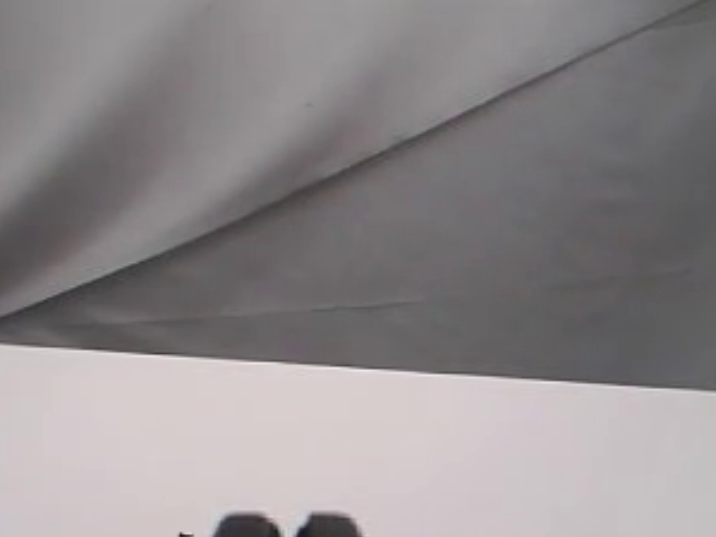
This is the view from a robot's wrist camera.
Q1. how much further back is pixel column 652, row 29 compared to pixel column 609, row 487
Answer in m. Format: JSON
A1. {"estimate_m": 0.56}

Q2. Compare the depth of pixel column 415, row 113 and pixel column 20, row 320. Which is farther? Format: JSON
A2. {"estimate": "pixel column 20, row 320"}

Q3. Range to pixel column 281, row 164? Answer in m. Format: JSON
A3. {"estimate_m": 1.33}

